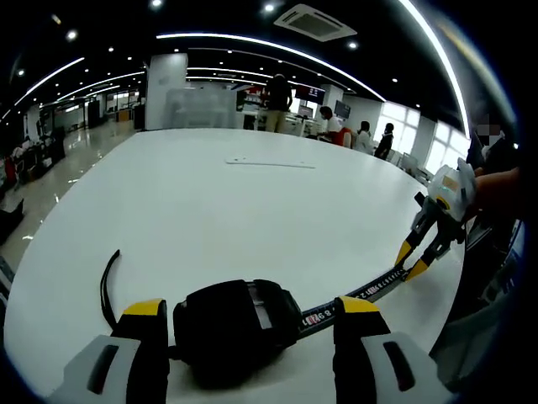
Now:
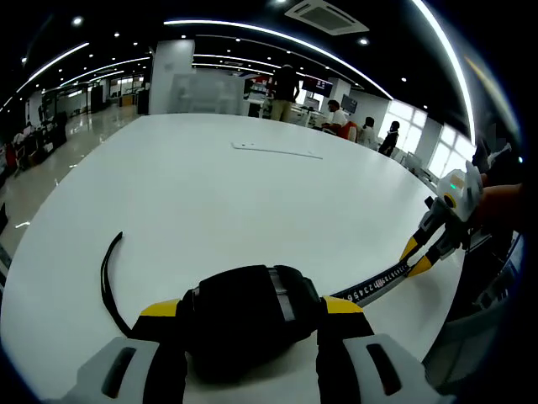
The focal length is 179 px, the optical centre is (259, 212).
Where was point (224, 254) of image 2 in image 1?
[217, 269]
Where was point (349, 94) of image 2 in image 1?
[342, 100]
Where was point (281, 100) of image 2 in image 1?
[274, 110]
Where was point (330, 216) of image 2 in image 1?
[322, 226]
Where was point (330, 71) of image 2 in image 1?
[322, 77]
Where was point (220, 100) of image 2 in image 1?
[214, 113]
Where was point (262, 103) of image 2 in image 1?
[257, 114]
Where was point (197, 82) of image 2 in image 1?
[192, 97]
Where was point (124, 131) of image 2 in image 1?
[121, 148]
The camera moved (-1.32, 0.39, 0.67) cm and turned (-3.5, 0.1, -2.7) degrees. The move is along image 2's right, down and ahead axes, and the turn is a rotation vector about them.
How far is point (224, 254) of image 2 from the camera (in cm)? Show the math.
In image 1: (217, 269)
Lens distortion: small
Corrected for the turn = (217, 269) rotated by (3.5, -0.1, 2.7) degrees = (215, 255)
Parallax in x = 215 - 224 = -9 px, too small to triangulate
Depth by eye ≈ 18.7 cm
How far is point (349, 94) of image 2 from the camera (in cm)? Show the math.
In image 1: (342, 100)
Lens distortion: too large to triangulate
Depth by eye ≈ 528.5 cm
